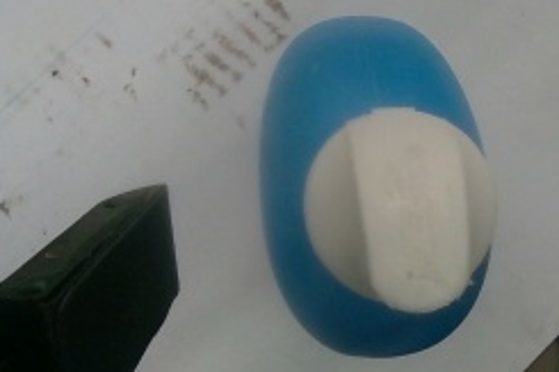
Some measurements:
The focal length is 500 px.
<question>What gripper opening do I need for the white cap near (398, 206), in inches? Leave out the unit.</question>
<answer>1.2</answer>
